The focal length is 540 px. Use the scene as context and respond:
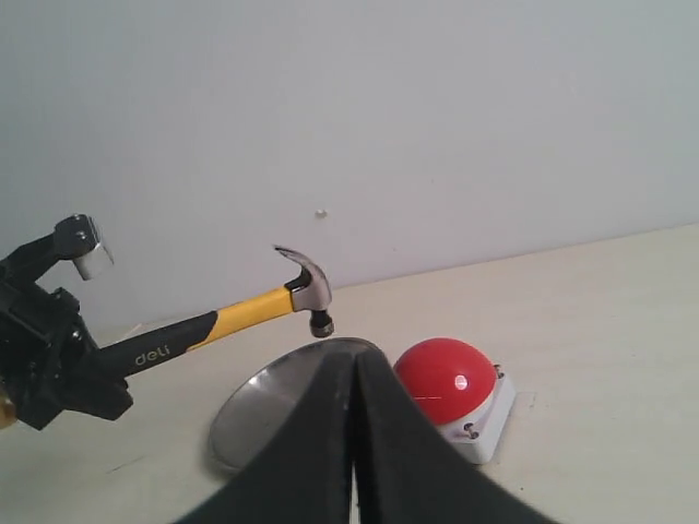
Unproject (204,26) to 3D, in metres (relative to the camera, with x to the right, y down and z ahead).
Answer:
(-0.182, -0.274, 0.692)

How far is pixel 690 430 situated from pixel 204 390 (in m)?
0.54

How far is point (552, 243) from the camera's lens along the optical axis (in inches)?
25.89

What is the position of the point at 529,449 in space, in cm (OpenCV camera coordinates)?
(13.2, 15.2, 39.6)

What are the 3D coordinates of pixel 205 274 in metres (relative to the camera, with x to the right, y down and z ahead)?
(-0.242, 0.057, 0.919)

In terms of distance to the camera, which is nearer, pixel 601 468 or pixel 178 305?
pixel 601 468

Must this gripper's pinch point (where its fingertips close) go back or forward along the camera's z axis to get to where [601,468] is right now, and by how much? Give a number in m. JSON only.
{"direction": "forward", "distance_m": 0.237}

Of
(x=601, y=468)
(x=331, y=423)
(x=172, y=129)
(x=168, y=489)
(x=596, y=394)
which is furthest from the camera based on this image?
(x=172, y=129)

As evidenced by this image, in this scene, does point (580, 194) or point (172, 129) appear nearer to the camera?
point (580, 194)

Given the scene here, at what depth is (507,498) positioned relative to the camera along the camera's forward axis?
6.6 cm

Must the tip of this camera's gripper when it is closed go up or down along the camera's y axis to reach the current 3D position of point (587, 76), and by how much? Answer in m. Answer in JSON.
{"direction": "up", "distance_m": 0.202}

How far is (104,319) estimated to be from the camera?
43.14 inches

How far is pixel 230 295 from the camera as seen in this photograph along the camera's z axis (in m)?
0.92

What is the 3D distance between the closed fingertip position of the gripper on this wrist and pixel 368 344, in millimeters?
489

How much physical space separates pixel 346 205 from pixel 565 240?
283mm

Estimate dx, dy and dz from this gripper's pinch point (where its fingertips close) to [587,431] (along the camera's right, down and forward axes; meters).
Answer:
(0.170, 0.103, 0.269)

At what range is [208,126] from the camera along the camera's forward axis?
765 millimetres

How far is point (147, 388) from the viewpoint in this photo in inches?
30.67

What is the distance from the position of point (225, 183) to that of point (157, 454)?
382 millimetres

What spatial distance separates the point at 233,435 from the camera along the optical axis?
1.835ft

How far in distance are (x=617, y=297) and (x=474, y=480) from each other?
51.0 cm

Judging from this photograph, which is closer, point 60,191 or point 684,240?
point 684,240

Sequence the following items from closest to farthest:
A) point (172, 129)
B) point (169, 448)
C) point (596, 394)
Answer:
point (596, 394) < point (169, 448) < point (172, 129)

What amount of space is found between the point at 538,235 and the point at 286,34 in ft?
1.28

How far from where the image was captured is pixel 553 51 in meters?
0.56

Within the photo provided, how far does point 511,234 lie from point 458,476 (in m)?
0.63

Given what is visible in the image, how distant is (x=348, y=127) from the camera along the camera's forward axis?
2.246ft
